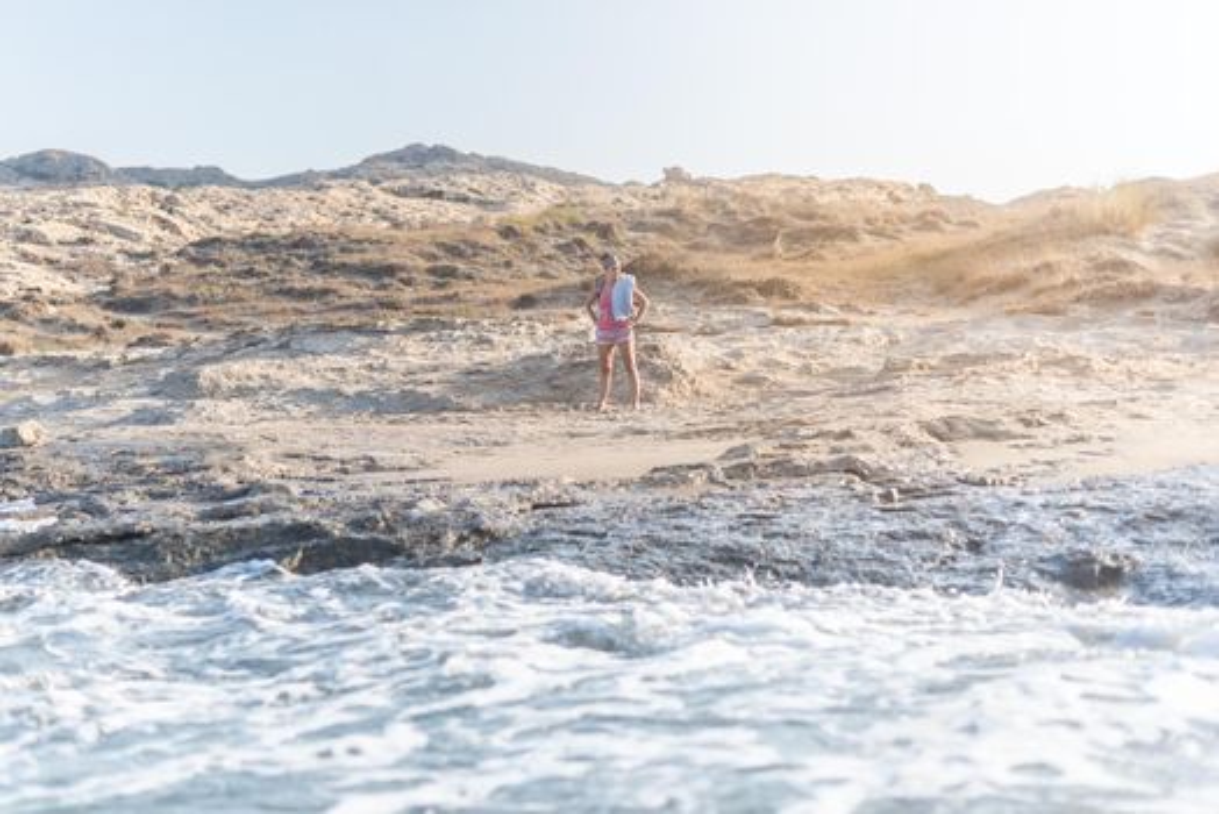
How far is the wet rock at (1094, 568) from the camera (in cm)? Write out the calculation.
Endpoints: (1039, 567), (1133, 573)
Physical size ≈ 35.1 cm
Size in the image = sqrt((1133 - 1039)^2 + (573 - 567)^2) = 94 px
Focal length ≈ 1490 px
Depth = focal length * physical size / size in the image = 1490 * 35.1 / 94 = 556.4 cm
